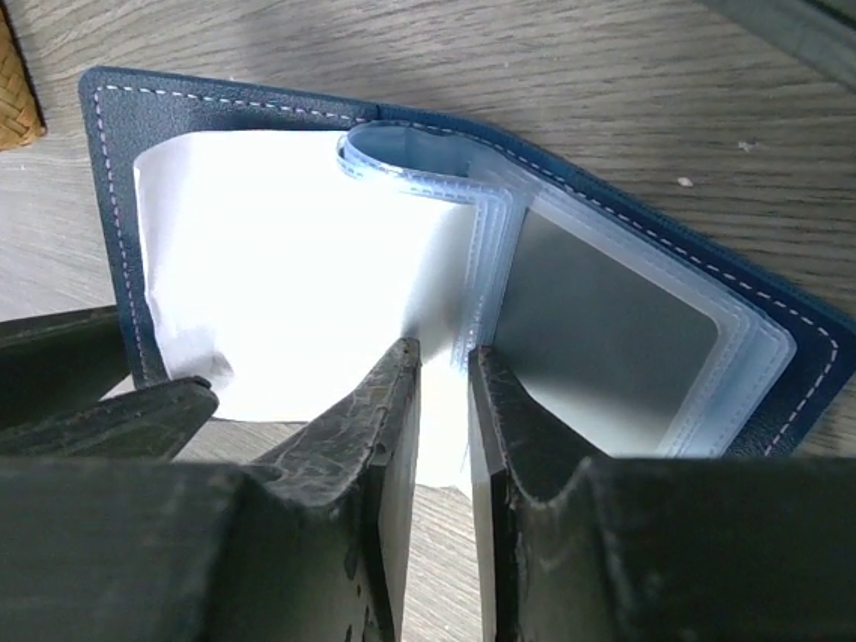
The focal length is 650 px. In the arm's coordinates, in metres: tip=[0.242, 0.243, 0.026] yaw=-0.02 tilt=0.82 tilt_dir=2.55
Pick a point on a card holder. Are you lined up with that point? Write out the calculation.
Card holder: pixel (557, 229)
Spot straight below the gripper: (443, 357)
Gap right in the image ≈ 0.022 m
Gap up in the image ≈ 0.034 m
Image right, in the arm's axes = (cos(yaw), sin(yaw)) = (cos(-0.02), sin(-0.02)) = (1.000, -0.020)
Image up, in the arm's axes = (-sin(yaw), cos(yaw)) = (0.020, 1.000)
Move = gap right × image right + gap up × image up = 0.022 × (1.000, -0.020) + 0.034 × (0.020, 1.000) = (0.023, 0.034) m
Goal = tip + move = (0.242, 0.243) + (0.023, 0.034) = (0.265, 0.277) m
Length of the move = √(0.023² + 0.034²) = 0.041 m
Lined up (within 0.02 m)? 0.041 ≥ 0.02, so no
